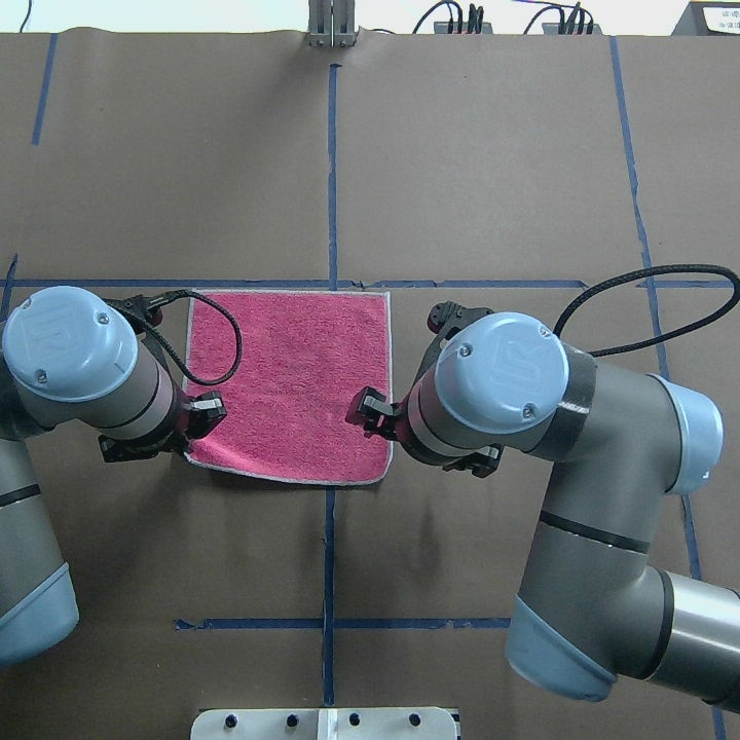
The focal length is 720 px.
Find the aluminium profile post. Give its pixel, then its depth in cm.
(330, 24), 99.2 cm
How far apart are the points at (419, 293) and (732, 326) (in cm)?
38.7
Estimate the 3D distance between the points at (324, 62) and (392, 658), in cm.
78.9
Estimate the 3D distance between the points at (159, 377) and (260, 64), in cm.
62.8
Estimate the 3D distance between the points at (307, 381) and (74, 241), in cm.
35.6
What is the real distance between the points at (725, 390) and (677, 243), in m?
0.202
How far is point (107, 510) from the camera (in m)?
0.795
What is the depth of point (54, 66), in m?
1.015
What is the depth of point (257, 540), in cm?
78.7
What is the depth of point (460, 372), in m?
0.450
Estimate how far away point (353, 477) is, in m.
0.807
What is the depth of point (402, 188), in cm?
94.7
